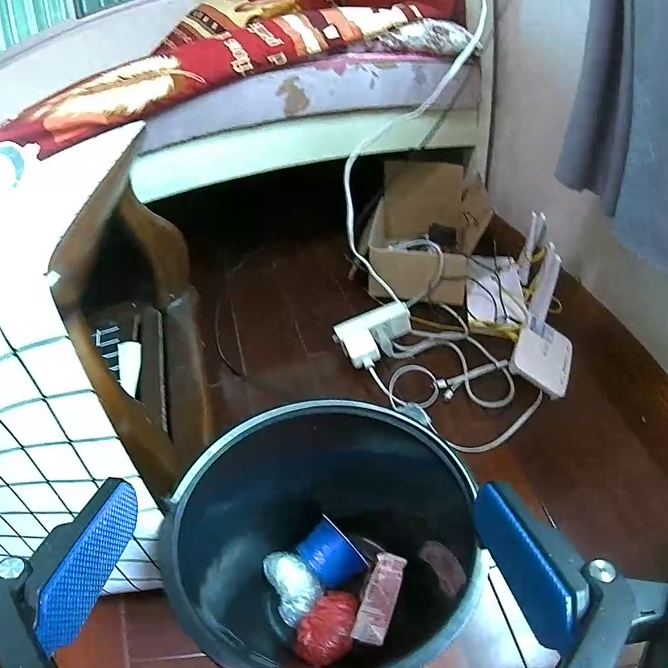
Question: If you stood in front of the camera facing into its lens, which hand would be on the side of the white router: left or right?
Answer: Left

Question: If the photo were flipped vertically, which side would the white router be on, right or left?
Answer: Right

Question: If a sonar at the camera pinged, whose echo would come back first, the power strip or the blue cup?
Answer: The blue cup

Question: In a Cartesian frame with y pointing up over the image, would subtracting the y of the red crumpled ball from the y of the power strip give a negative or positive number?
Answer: Positive

